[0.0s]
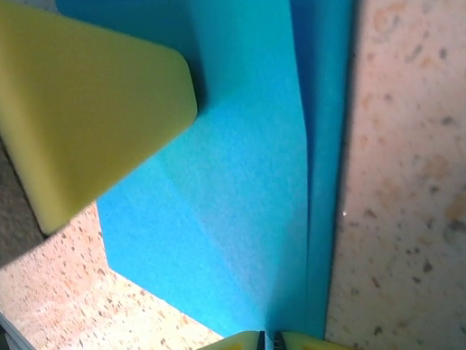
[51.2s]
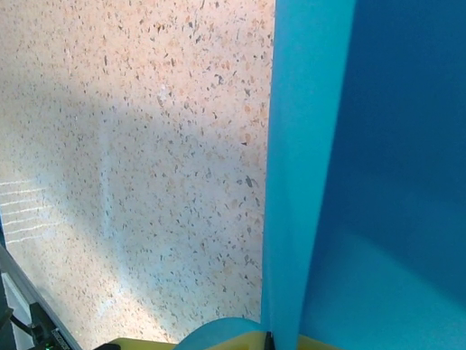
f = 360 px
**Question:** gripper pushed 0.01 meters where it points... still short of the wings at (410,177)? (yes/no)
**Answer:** yes

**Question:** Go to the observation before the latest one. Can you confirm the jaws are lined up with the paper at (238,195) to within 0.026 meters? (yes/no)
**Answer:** no

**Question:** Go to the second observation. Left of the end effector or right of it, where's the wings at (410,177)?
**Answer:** right

